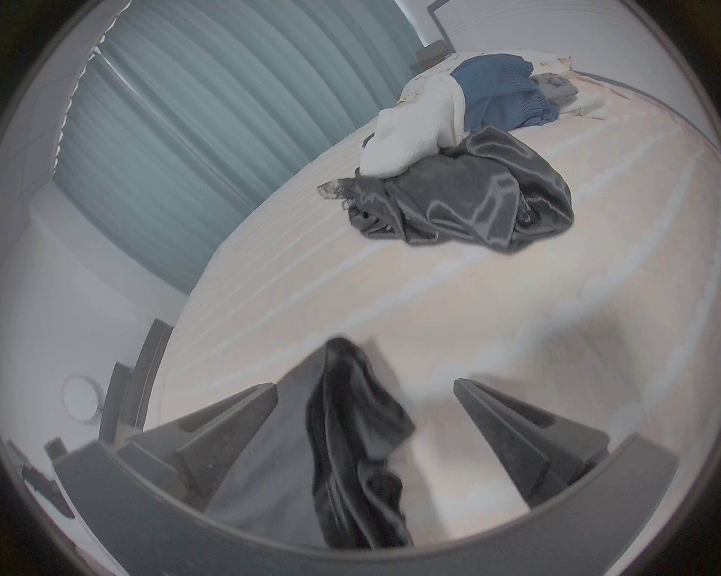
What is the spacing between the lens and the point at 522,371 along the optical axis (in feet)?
0.281

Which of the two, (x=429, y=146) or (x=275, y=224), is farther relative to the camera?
(x=275, y=224)

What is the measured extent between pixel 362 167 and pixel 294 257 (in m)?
0.182

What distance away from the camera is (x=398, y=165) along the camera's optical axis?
19.2 cm

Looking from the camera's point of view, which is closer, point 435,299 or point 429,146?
point 435,299

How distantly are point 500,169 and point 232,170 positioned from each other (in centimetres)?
168.8

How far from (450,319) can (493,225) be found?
78 millimetres

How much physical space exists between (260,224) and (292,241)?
42.3 cm

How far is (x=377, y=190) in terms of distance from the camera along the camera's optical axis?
7.63 inches

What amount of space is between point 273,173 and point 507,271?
5.251 ft

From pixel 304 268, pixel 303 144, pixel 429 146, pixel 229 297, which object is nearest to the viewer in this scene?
pixel 429 146

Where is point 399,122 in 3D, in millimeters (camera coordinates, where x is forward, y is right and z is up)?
(175, 44, 186)

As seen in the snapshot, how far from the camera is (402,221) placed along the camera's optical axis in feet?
0.598

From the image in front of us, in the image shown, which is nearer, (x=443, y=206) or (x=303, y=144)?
(x=443, y=206)

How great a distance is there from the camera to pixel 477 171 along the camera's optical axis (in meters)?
0.130

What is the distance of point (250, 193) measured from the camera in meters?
1.323

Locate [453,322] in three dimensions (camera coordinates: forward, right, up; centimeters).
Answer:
(12.6, 6.4, -2.3)

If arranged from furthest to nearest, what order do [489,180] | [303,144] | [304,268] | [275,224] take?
1. [303,144]
2. [275,224]
3. [304,268]
4. [489,180]

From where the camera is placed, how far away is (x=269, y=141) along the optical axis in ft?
3.516

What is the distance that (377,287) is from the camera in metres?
0.181

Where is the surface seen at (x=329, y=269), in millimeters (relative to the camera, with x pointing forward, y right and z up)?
(241, -38, 24)

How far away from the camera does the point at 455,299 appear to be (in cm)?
13.3

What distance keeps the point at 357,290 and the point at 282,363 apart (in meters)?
0.114
